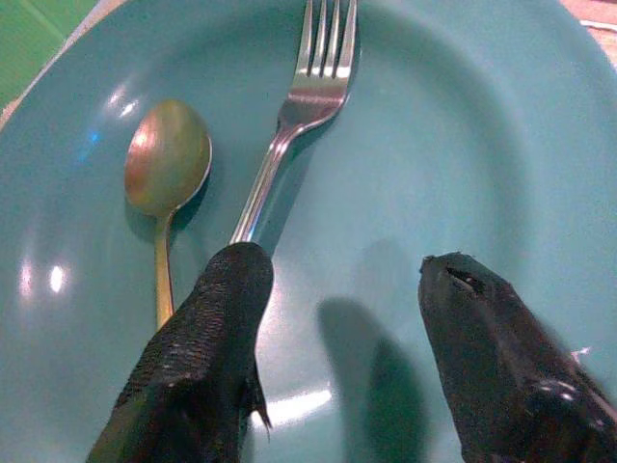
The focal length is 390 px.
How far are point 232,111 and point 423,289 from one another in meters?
0.106

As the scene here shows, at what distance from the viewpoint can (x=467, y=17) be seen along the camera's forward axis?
0.121 meters

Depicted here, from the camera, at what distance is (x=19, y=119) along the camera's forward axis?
15.8cm

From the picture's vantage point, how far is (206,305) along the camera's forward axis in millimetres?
73

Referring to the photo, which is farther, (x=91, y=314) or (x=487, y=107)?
(x=91, y=314)

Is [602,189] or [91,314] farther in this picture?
[91,314]

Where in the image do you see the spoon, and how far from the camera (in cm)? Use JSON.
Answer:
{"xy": [166, 160], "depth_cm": 15.0}

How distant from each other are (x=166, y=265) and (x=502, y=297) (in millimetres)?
108

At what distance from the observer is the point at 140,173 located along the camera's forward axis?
0.150 m

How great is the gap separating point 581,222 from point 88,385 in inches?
6.10

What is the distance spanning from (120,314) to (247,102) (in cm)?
9.4

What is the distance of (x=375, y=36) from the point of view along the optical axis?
13.7 cm

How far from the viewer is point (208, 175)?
5.91 inches

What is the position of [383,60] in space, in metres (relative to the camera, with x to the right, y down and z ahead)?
(0.025, -0.060, 0.137)

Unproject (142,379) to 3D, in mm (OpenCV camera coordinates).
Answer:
(-27, 23, 61)

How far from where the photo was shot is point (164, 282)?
13.5 cm

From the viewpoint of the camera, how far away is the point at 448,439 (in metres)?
0.093

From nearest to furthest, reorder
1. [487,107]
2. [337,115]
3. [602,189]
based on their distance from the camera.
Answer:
[602,189] → [487,107] → [337,115]

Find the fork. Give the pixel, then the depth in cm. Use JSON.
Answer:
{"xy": [314, 103], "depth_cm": 14.2}
